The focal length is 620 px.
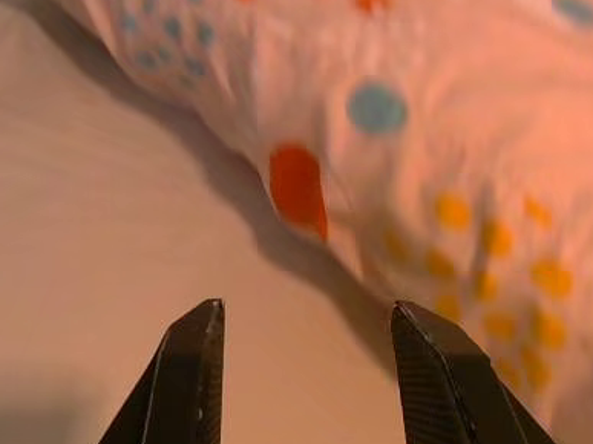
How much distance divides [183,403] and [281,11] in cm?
27.8

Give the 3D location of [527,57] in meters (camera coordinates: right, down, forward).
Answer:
(0.105, -0.075, 0.292)

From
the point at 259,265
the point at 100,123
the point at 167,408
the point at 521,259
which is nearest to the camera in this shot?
the point at 167,408

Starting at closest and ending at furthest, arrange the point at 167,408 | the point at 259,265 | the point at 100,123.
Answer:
the point at 167,408 < the point at 259,265 < the point at 100,123

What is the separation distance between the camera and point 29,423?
12.14 inches

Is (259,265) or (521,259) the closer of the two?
(521,259)

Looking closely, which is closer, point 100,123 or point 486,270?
point 486,270

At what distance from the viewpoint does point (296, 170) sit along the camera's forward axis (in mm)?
317

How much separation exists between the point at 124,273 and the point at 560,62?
25.7 cm

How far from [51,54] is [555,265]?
41.9cm

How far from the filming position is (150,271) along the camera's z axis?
1.212ft

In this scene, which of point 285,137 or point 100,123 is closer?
point 285,137

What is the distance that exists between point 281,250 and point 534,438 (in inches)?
12.03

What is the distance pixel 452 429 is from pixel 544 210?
0.194m

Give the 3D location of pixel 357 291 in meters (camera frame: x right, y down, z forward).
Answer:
(0.035, 0.041, 0.365)

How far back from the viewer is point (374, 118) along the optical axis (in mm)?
289

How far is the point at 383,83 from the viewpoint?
292 mm

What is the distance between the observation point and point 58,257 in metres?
0.372

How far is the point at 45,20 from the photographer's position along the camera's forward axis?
0.526 metres

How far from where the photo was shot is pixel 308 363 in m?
0.338

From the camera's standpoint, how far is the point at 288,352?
0.341 m

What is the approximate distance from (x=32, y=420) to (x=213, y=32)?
8.96 inches

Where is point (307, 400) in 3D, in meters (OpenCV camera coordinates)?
(0.005, 0.094, 0.325)
